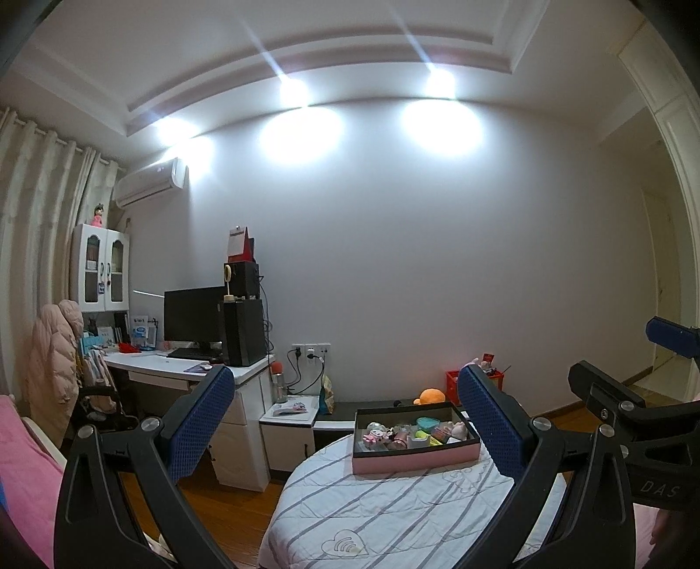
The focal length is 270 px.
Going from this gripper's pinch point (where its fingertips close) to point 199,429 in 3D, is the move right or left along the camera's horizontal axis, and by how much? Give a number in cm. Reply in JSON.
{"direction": "left", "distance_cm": 5.4}

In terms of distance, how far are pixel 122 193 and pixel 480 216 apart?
300.9cm

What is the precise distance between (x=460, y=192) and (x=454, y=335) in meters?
0.95

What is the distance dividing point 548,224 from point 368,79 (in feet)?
5.58

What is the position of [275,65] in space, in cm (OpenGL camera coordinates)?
(-45.3, 149.1, -130.3)

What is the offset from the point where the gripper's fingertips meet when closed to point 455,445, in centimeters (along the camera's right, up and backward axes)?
(23.6, -29.7, -33.1)

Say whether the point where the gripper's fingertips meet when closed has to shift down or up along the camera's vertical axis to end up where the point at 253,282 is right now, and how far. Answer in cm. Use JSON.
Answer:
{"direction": "up", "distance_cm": 6.9}

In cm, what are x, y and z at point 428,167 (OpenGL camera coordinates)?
(58.1, 83.0, -165.8)

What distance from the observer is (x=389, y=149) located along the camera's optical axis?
1.69 m

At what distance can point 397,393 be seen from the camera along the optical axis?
1618 millimetres

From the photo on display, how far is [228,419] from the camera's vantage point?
3.798 feet

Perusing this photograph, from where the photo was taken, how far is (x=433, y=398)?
1309 millimetres

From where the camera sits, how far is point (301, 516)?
1.106 ft

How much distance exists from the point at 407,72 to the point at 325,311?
1768 millimetres

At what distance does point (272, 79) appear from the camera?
139.9 centimetres

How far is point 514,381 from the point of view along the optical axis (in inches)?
60.75

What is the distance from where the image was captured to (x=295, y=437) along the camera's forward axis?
1.27 meters

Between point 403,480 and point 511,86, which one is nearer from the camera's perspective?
point 403,480

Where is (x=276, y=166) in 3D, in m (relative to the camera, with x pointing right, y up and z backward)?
(-0.484, 0.880, -1.762)

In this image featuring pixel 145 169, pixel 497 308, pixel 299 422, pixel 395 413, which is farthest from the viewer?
pixel 145 169

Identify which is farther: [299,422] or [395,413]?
[299,422]

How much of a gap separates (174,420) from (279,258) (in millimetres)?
1709

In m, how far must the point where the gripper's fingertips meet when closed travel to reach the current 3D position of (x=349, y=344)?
1.56

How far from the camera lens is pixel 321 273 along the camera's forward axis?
1693 mm

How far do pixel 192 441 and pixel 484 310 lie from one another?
1.80 metres

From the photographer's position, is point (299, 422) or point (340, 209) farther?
point (340, 209)

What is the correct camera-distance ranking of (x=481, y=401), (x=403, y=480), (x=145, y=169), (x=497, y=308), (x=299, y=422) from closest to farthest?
(x=481, y=401) → (x=403, y=480) → (x=299, y=422) → (x=497, y=308) → (x=145, y=169)
